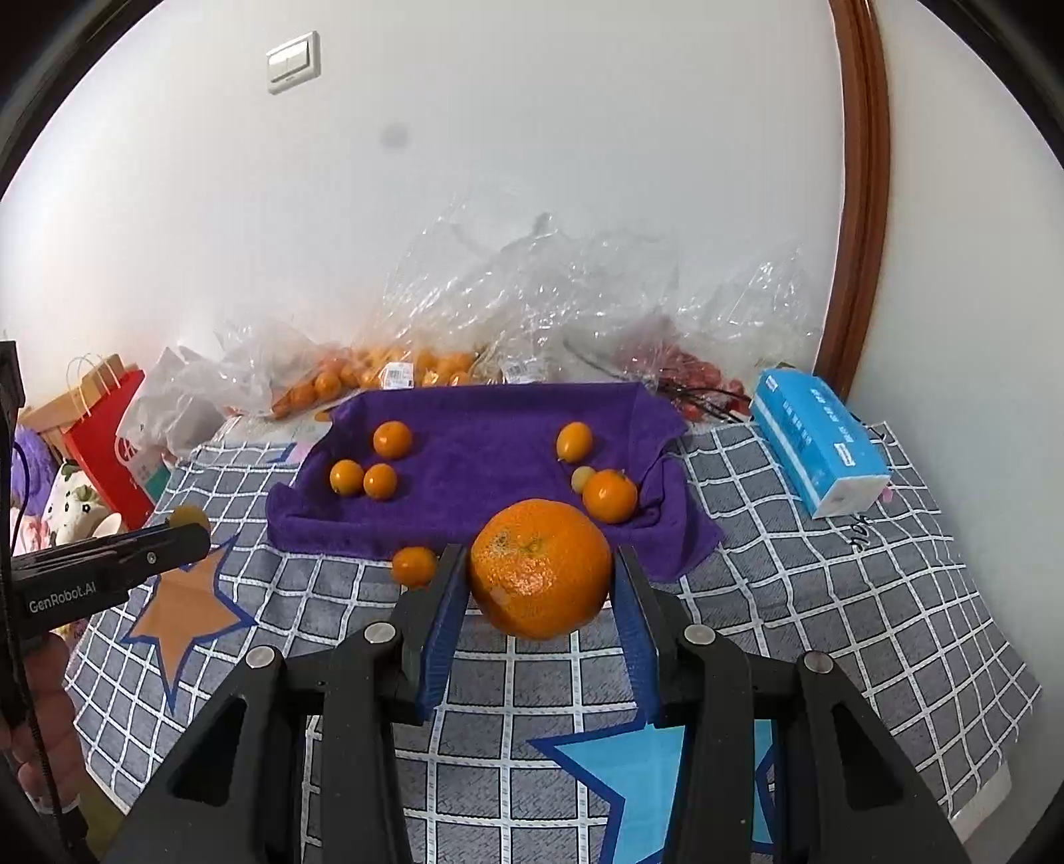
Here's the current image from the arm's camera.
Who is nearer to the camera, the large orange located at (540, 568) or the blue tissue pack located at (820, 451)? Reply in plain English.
Looking at the large orange located at (540, 568) and the blue tissue pack located at (820, 451), the camera sits closer to the large orange.

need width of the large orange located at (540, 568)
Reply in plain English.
For the large orange located at (540, 568), the width is 39 millimeters.

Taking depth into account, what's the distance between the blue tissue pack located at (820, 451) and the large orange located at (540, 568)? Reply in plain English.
As the crow flies, the blue tissue pack located at (820, 451) to the large orange located at (540, 568) is 310 millimeters.

